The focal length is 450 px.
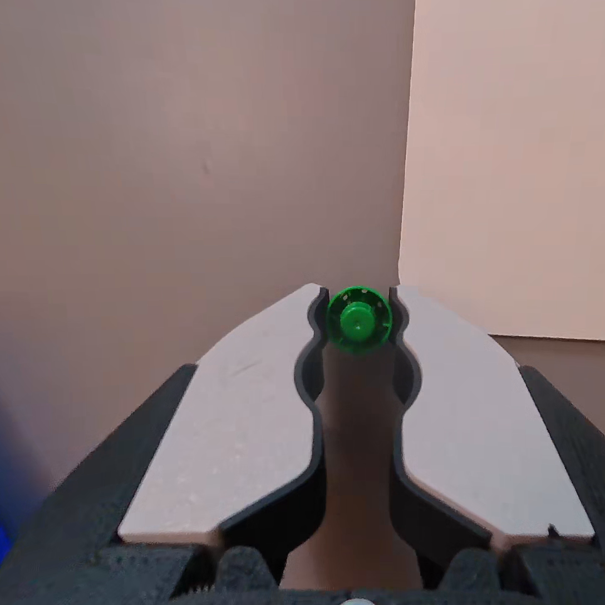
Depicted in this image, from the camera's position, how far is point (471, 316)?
0.456ft

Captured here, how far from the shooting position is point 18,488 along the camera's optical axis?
0.588ft

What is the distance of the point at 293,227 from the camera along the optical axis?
0.501 feet

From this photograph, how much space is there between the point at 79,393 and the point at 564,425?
160 millimetres

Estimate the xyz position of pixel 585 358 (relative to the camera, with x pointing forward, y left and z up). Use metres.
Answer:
(0.131, -0.091, -0.018)

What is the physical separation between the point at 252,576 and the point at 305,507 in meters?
0.016

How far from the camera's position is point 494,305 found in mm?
137

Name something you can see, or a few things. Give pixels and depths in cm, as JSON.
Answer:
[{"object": "green cap", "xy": [358, 322], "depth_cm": 11.7}]

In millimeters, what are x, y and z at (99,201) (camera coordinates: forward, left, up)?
(169, 69, 34)

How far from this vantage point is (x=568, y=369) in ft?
0.436

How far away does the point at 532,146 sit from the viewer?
0.134 meters

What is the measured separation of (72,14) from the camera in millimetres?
170

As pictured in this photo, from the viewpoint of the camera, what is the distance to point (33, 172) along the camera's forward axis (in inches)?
6.89
